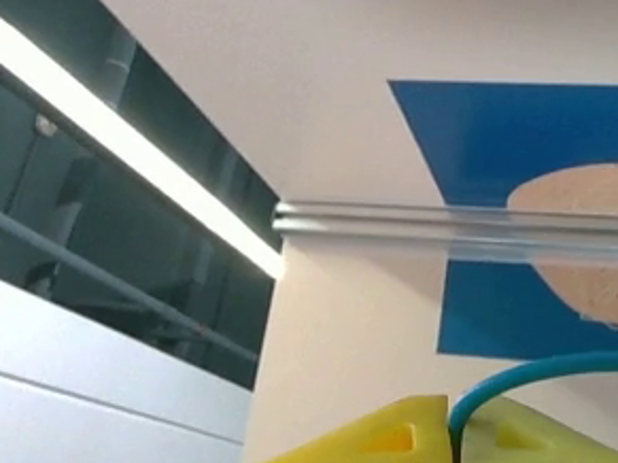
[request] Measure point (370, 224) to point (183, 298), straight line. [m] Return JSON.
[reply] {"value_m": 2.59}
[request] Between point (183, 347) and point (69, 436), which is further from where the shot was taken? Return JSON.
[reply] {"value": "point (183, 347)"}
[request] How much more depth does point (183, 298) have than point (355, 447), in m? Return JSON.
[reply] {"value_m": 3.32}
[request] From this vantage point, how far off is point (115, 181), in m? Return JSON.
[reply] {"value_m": 2.86}
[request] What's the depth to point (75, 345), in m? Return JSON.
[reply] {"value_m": 2.41}
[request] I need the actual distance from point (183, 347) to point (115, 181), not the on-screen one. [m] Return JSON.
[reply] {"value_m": 0.74}
